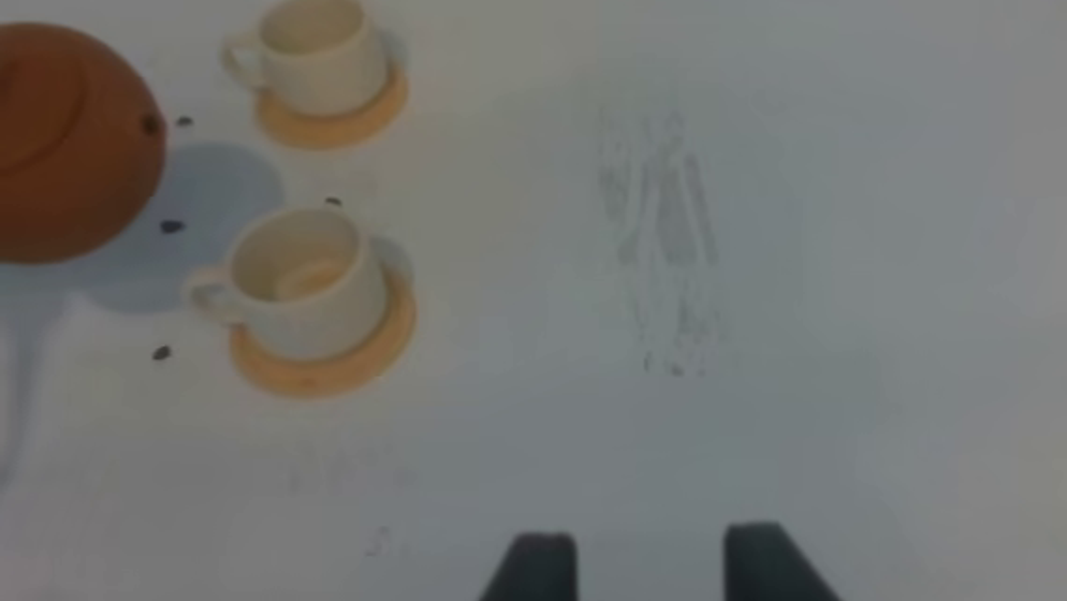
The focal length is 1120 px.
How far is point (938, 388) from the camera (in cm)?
40.0
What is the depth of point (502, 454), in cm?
39.7
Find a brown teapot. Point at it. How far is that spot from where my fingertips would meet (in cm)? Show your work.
Where the fingertips would meet: pixel (639, 583), depth ~ 12.0 cm
Brown teapot: pixel (58, 148), depth ~ 34.4 cm
Forward = object depth - fingertip depth = 34.4 - 12.0 = 22.4 cm
Right of the fingertips ~ -16.6 cm
Down from the fingertips ~ -7.4 cm
Straight-line distance = sqrt(forward**2 + right**2 + down**2) = sqrt(22.4**2 + (-16.6)**2 + (-7.4)**2) = 28.8 cm
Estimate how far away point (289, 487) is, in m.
0.396
